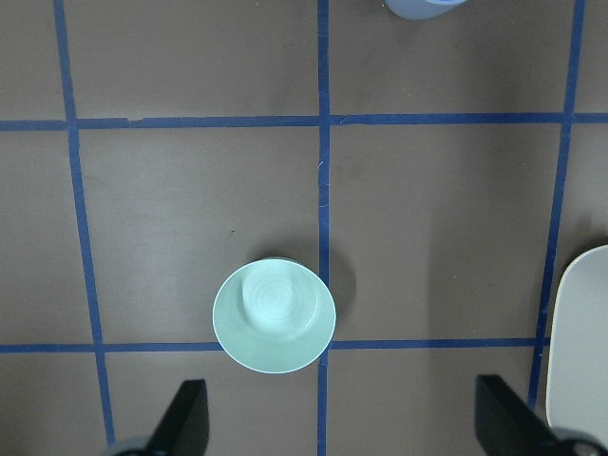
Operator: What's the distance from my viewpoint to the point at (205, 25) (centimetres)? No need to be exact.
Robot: 40
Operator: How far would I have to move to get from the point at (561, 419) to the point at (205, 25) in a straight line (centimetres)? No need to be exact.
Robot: 56
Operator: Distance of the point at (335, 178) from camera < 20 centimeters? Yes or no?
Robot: no
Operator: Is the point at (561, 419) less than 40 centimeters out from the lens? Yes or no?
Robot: no
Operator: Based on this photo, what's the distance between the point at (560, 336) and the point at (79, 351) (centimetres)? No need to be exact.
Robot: 51
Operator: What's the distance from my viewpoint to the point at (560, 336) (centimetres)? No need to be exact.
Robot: 47
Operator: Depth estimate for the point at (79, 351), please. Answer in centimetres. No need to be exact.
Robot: 48
